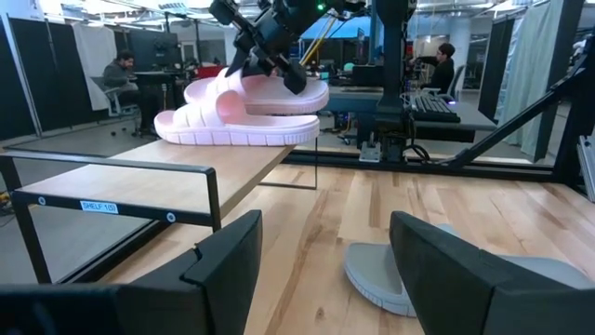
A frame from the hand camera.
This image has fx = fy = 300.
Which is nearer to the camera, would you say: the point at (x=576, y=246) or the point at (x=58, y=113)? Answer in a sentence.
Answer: Measured from the camera, the closer of the point at (x=576, y=246) and the point at (x=58, y=113) is the point at (x=576, y=246).
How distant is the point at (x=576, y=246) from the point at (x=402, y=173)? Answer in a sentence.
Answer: In the real scene, the point at (x=402, y=173) and the point at (x=576, y=246) are separated by 0.32 metres, point to point.
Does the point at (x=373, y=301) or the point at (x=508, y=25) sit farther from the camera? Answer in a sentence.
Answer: When the point at (x=373, y=301) and the point at (x=508, y=25) are compared by camera distance, the farther is the point at (x=508, y=25).
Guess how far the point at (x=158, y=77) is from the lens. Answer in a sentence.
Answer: The estimated depth of the point at (x=158, y=77) from the camera is 3.26 metres.
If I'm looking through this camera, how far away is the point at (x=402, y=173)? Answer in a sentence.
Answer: From where the picture was taken, the point at (x=402, y=173) is about 0.67 metres away.
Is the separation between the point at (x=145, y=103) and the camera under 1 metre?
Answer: no
